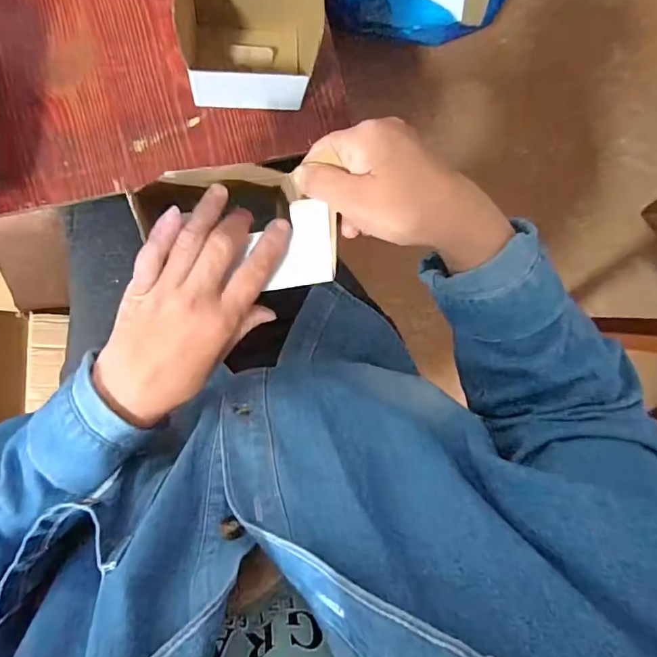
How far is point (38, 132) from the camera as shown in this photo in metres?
0.445

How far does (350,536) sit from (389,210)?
18.2 centimetres

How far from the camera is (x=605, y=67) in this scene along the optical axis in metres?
1.224

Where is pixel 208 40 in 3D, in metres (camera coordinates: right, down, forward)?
(-0.125, -0.300, 0.443)

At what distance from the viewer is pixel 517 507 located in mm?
235

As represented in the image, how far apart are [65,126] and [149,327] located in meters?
0.319

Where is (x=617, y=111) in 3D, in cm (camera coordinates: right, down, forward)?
(77.0, -58.8, 125.8)

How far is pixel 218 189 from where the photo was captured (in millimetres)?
306

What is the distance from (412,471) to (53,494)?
0.228 m

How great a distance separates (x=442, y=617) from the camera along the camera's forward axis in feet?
0.666

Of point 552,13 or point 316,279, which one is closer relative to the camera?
point 316,279

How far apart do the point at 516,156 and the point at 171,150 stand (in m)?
0.993

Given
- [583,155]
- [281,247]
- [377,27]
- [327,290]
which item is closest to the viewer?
[281,247]

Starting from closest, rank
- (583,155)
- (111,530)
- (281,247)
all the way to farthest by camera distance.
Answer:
(111,530) → (281,247) → (583,155)

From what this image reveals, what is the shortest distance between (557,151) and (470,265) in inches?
42.06

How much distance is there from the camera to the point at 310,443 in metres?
0.287

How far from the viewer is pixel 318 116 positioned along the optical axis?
504 millimetres

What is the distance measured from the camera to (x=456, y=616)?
0.203 metres

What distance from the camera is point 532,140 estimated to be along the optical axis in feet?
3.813

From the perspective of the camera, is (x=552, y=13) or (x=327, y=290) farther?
(x=552, y=13)

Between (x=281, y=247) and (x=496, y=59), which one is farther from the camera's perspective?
(x=496, y=59)

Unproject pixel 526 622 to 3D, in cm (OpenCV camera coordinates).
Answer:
(7.7, 11.6, 19.9)

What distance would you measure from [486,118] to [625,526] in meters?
1.131
